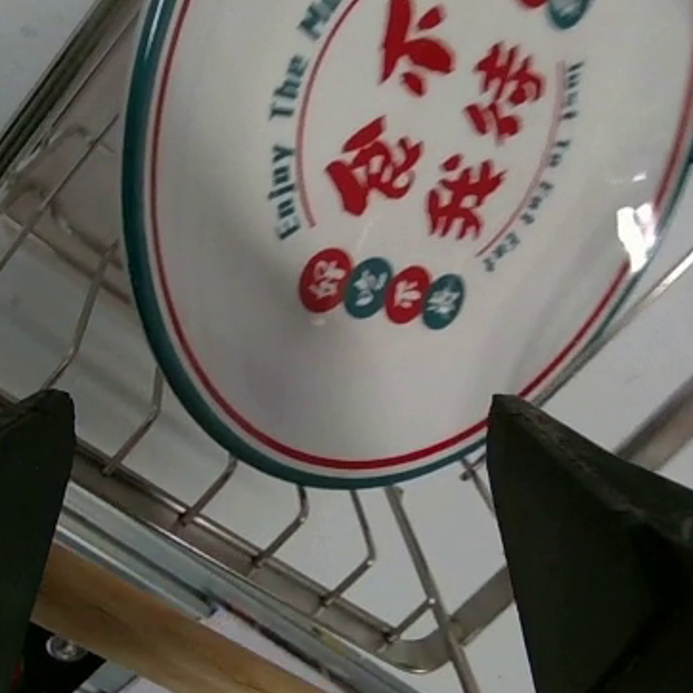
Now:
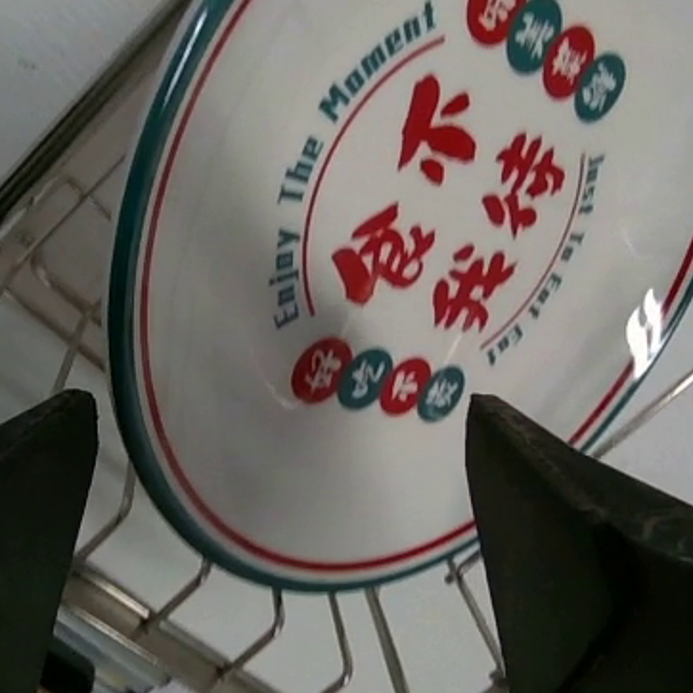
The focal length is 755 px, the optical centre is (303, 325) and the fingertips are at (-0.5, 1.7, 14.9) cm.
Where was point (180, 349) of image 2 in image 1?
[193, 265]
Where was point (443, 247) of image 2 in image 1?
[431, 158]
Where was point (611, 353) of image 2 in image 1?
[607, 253]
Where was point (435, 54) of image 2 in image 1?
out of view
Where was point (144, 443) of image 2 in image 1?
[172, 357]
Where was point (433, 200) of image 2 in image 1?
[417, 112]
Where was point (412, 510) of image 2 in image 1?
[425, 411]
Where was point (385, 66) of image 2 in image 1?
out of view
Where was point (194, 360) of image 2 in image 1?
[207, 275]
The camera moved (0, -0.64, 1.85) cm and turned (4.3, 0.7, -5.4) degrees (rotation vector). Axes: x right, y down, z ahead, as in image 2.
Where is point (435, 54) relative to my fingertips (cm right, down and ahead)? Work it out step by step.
Same point in image 1: out of view, so can't triangulate
Depth ~ 16.4 cm
Right of the camera = (x - centre x) * depth / focal length = (435 - 303) * 16.4 / 755 = 2.9 cm
Down from the camera = (y - centre y) * depth / focal length = (54 - 325) * 16.4 / 755 = -5.9 cm
From the fingertips = (right, down, depth) - fingertips = (2.9, -5.9, 16.4) - (-0.5, 1.7, 14.9) = (3.4, -7.6, 1.5) cm
Would the fingertips close on that exact spot? no
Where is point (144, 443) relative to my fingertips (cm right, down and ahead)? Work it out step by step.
Same point in image 1: (172, 357)
Lens distortion: small
Without the rotation = (172, 357) rotated by (-4.3, -0.7, 5.4) degrees = (157, 401)
Disparity in y = 401 - 443 = -42 px
Pixels from centre = 401 - 325 = 76 px
Depth = (focal length * move down - pixels from centre * move ahead) / disparity = (755 * (-0.64) - 76 * 1.85) / (-42) = (-483.2 - 140.6) / (-42) = -623.8 / (-42) = 14.9 cm
Right of the camera = (x - centre x) * depth / focal length = (144 - 303) * 14.9 / 755 = -3.1 cm
Down from the camera = (y - centre y) * depth / focal length = (443 - 325) * 14.9 / 755 = 2.3 cm
From the fingertips = (right, down, depth) - fingertips = (-3.1, 2.3, 14.9) - (-0.5, 1.7, 14.9) = (-2.6, 0.6, 0.0) cm
Would the fingertips close on that exact spot? maybe
